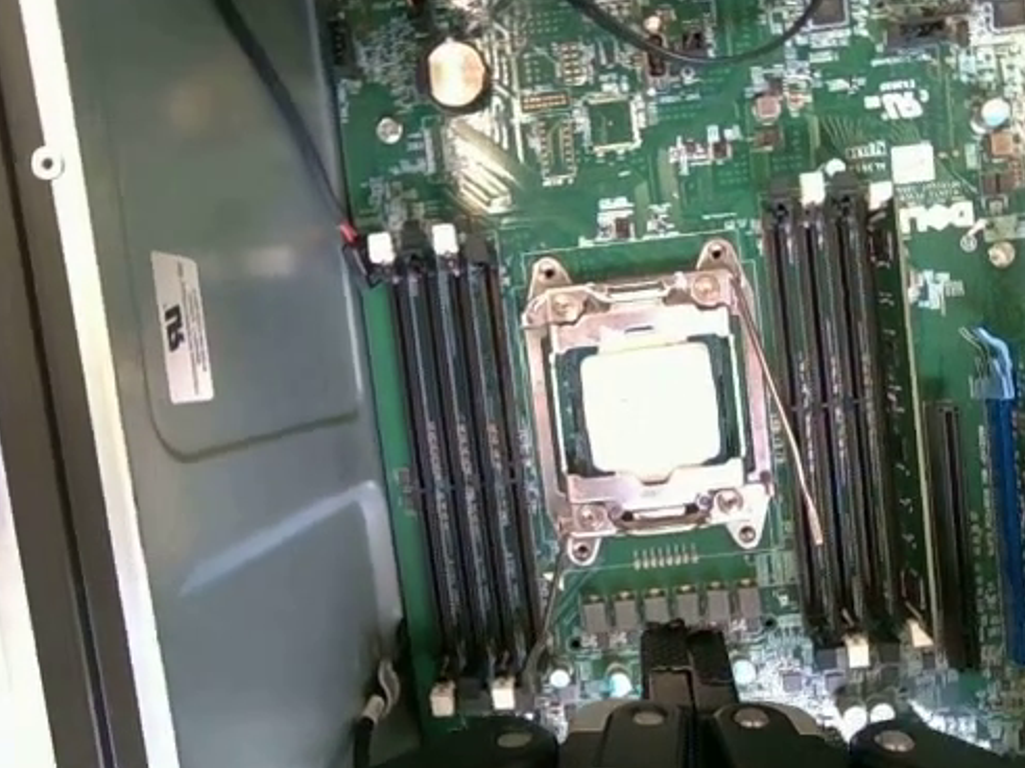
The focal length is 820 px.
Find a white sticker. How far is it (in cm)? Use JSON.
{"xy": [182, 318], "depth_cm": 16.6}
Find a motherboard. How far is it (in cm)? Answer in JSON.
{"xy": [854, 349], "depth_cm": 26.7}
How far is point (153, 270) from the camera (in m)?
0.158
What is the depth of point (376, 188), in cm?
27.1
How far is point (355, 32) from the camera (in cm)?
26.7
